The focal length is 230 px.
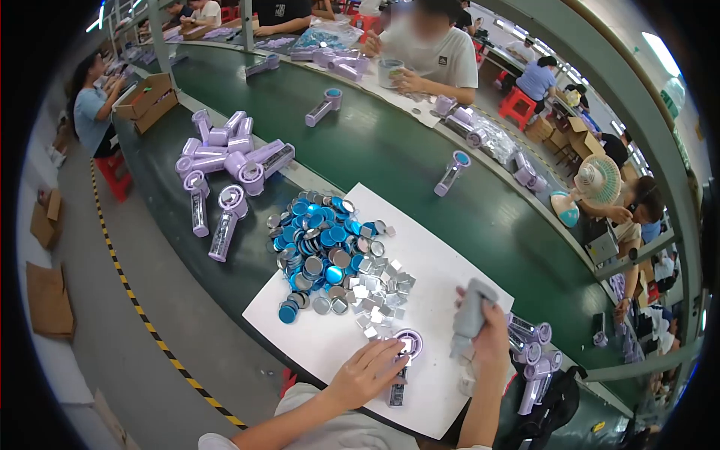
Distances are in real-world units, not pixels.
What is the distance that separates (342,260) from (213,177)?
1.289 feet

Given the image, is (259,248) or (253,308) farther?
(259,248)

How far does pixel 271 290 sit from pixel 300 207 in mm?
170

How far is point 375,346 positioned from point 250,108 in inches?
36.74

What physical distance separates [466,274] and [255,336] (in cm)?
45.1

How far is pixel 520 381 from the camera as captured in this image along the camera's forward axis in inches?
15.39

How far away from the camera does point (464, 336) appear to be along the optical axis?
13.76 inches

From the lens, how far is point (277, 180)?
482mm

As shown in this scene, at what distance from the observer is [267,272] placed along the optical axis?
1.329 feet

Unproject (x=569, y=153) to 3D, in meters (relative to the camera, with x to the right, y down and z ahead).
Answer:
(2.563, -1.048, 1.929)

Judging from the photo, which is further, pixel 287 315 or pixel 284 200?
pixel 284 200

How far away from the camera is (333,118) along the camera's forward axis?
0.63 m

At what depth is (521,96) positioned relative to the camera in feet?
6.35

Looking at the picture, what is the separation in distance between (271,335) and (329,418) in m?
0.18

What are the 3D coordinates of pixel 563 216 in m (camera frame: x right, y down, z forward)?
(0.742, -0.071, 0.639)

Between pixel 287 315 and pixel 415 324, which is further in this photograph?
pixel 415 324

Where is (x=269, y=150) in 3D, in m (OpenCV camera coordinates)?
(-0.227, -0.194, 0.467)

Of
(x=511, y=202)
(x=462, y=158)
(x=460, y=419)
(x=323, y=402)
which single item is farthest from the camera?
(x=511, y=202)

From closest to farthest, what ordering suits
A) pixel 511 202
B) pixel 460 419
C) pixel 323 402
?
1. pixel 323 402
2. pixel 460 419
3. pixel 511 202

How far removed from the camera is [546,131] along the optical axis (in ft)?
6.29

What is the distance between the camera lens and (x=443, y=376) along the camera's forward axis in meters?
0.39

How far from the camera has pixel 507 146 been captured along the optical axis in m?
0.69

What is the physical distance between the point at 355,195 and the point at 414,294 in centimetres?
24.3
